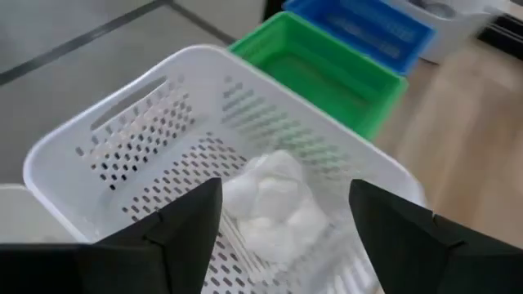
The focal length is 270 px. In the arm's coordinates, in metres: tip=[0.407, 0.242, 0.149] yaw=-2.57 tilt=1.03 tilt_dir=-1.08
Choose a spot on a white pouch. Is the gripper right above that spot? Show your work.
White pouch: pixel (274, 203)
Going straight down, the gripper lands at: (264, 249)
Offset right in the image ≈ 0.005 m
Offset up in the image ≈ 0.026 m
Image right, in the arm's axes = (cos(yaw), sin(yaw)) = (cos(-2.57), sin(-2.57)) = (-0.841, -0.541)
Image up, in the arm's axes = (-sin(yaw), cos(yaw)) = (0.541, -0.841)
Move = offset right * image right + offset up * image up = 0.005 * (-0.841, -0.541) + 0.026 * (0.541, -0.841) = (0.010, -0.025) m
Target = tip + move = (0.407, 0.242) + (0.010, -0.025) = (0.417, 0.217) m
Length of the move = sqrt(0.010^2 + (-0.025)^2) = 0.027 m
Lined up (within 0.02 m)? 0.027 >= 0.02, so no
